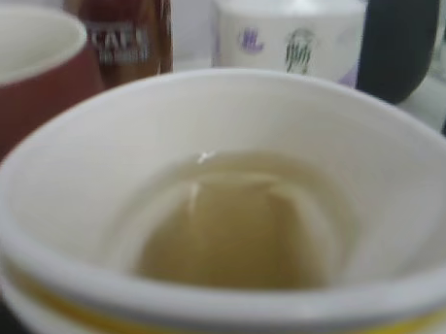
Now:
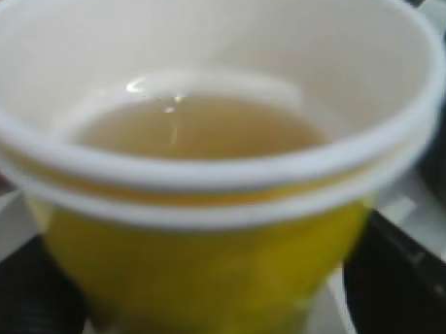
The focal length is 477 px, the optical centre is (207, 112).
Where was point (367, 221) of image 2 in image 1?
on the gripper
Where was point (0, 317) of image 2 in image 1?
on the gripper
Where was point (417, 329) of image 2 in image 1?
on the gripper
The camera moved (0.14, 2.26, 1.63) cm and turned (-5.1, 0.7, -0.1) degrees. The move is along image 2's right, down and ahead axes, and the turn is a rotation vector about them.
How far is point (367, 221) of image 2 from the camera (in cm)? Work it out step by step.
In image 1: it moves with the camera, so can't triangulate
Depth by eye ~ 10.7 cm
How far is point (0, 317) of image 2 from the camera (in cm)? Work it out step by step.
In image 1: it moves with the camera, so can't triangulate
Depth by eye ~ 7.2 cm
